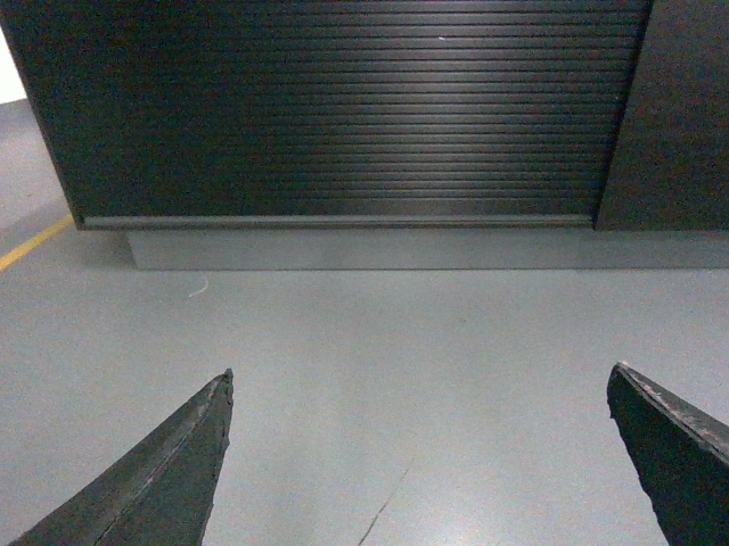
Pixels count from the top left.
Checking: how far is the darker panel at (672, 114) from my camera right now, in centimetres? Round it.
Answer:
about 98 cm
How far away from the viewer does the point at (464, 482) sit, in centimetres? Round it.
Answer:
about 73 cm
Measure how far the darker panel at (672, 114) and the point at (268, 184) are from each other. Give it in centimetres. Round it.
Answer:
about 92 cm
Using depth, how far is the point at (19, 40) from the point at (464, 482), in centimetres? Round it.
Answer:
about 125 cm
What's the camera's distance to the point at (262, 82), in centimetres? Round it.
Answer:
about 100 cm
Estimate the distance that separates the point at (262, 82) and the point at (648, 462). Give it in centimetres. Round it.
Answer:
about 107 cm
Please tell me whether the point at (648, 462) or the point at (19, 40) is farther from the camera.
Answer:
the point at (19, 40)
